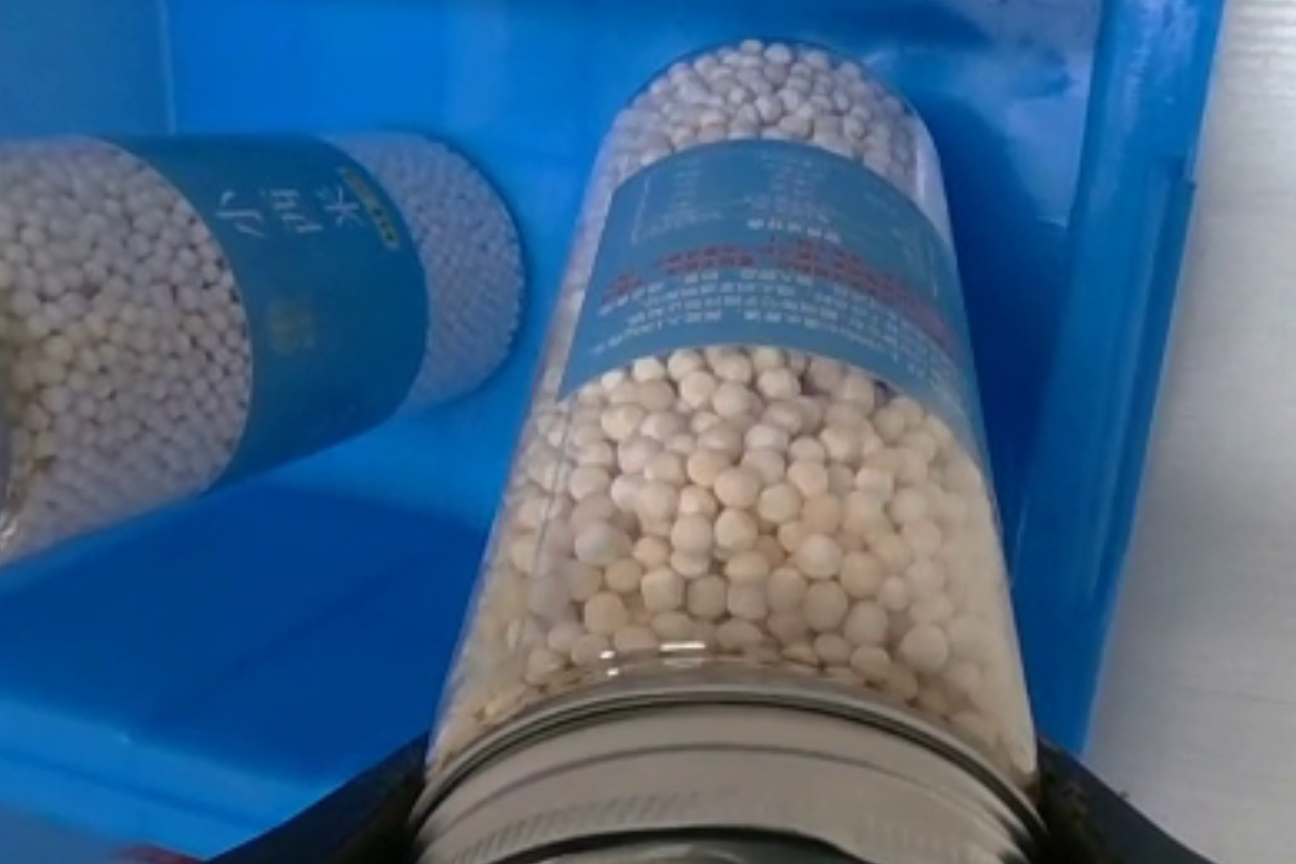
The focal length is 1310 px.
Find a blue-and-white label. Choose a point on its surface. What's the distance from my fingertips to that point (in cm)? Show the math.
Where the fingertips would meet: at (743, 753), depth ≈ 14.9 cm
Blue-and-white label: at (314, 237), depth ≈ 21.5 cm
Forward = object depth - fingertip depth = 21.5 - 14.9 = 6.6 cm
Right of the fingertips ≈ -7.4 cm
Down from the fingertips ≈ -7.8 cm
Total distance = √(forward² + right² + down²) = √(6.6² + (-7.4)² + (-7.8)²) = 12.6 cm
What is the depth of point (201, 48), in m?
0.28
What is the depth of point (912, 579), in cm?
12.6
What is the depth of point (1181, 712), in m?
0.28
